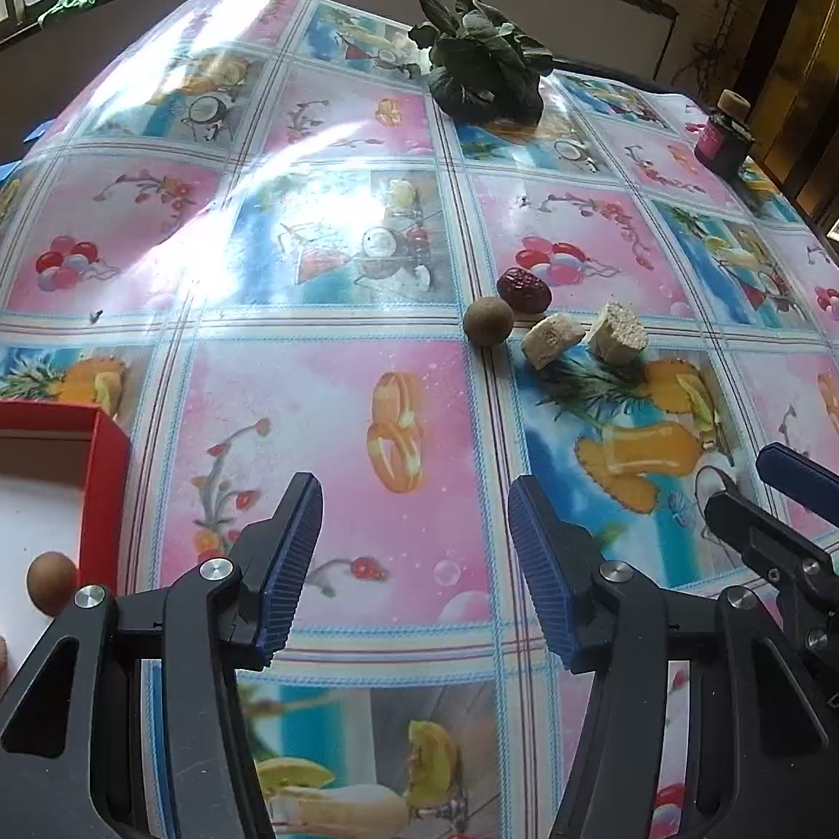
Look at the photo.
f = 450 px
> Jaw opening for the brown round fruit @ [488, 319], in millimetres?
Something like 23 mm.
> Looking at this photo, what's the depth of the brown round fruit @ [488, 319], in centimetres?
Depth: 19.5 cm.
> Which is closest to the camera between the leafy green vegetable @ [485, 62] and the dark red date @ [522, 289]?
The dark red date is closest.
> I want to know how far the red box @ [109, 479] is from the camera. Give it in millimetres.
144 mm, roughly.
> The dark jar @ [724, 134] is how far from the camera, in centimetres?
I'd say 32.7 cm.
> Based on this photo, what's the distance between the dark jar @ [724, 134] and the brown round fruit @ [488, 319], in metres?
That's roughly 0.389 m.
